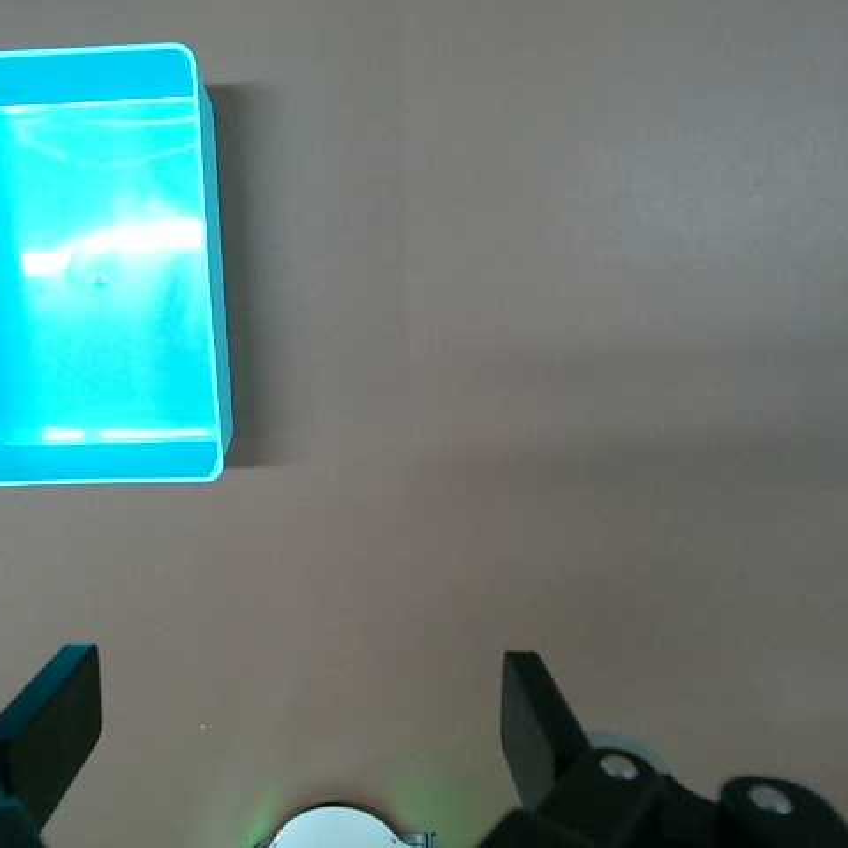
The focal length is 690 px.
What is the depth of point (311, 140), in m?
0.586
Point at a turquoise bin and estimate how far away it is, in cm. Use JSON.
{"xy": [50, 175], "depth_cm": 59.7}
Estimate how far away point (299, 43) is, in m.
0.570
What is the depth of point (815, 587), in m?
0.663
